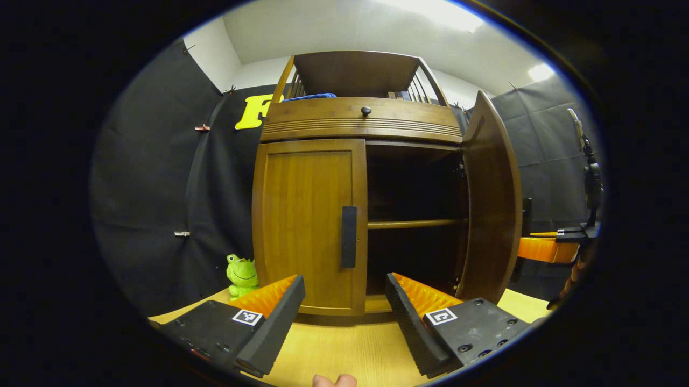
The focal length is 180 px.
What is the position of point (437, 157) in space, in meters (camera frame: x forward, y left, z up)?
(0.497, -0.312, 0.145)

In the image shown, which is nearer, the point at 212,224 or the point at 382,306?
the point at 382,306

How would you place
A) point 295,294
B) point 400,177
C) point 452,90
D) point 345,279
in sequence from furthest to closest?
point 452,90
point 400,177
point 345,279
point 295,294

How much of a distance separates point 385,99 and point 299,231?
1.566 ft

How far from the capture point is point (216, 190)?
794 mm

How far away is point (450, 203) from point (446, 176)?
0.335 feet

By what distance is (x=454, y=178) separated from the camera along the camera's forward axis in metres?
0.428

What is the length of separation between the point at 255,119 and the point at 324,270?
1.034 meters

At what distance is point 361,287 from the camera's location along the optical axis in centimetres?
36.8

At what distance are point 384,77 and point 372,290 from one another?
1.084m

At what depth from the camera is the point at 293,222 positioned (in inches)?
15.20

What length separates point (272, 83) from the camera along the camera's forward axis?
97.2 centimetres

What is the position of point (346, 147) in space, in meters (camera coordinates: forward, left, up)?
(0.400, -0.006, 0.134)

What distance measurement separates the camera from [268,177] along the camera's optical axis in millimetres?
395

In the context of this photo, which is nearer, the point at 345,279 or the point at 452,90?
the point at 345,279

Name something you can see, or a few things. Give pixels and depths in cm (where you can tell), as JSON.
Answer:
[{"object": "shelf", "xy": [414, 223], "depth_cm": 39.2}, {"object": "wooden table", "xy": [344, 349]}, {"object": "wooden shoe cabinet", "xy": [360, 121], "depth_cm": 41.0}, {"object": "dark vertical handle", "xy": [349, 236], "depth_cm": 34.5}, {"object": "green frog toy", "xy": [240, 276], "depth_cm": 44.3}]

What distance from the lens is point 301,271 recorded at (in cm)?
37.7

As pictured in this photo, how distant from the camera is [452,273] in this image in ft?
1.276
